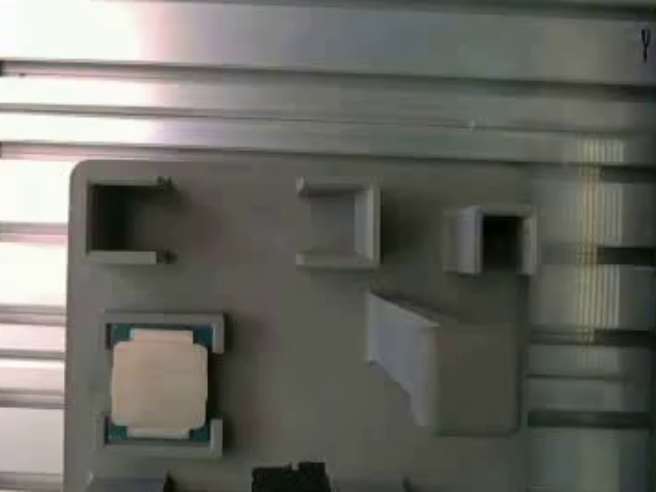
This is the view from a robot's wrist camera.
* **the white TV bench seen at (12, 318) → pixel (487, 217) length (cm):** not found
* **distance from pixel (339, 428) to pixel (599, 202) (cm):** 17
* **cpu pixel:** (162, 382)
